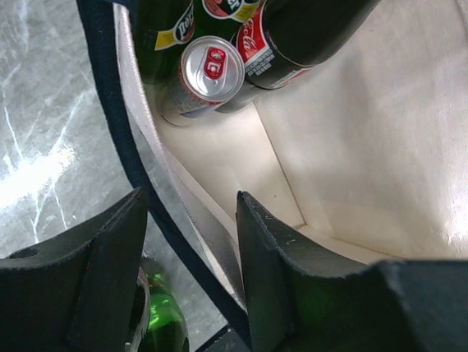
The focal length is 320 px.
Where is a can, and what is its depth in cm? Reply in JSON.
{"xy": [208, 79], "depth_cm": 24.7}
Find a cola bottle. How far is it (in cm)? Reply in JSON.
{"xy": [306, 20], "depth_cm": 19.4}
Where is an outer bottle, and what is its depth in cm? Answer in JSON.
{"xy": [166, 11], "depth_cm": 23.0}
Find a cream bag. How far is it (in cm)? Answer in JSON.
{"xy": [351, 153], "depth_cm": 29.5}
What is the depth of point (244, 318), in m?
0.163
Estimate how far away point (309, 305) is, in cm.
5.2
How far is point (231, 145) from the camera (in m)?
0.388
